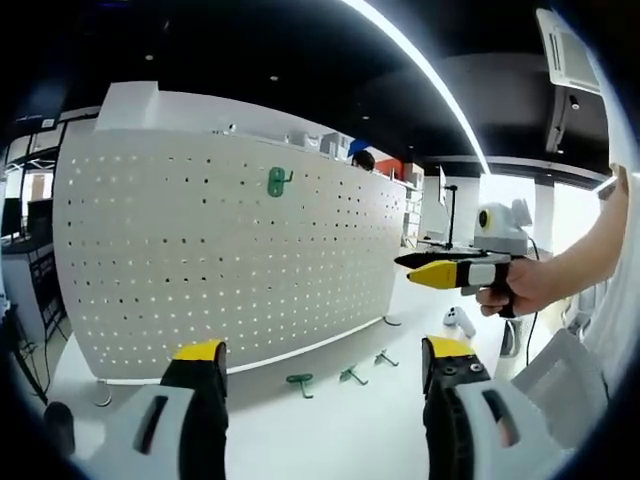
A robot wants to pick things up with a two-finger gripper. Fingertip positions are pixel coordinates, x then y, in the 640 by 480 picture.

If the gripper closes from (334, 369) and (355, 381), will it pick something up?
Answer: Yes

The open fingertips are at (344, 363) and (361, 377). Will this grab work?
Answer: Yes

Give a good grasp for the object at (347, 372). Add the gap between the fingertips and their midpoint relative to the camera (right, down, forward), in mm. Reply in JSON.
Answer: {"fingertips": [[336, 370], [360, 374]], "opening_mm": 44, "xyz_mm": [47, 232, 331]}

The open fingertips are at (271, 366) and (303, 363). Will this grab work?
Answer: No

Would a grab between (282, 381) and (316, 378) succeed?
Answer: Yes

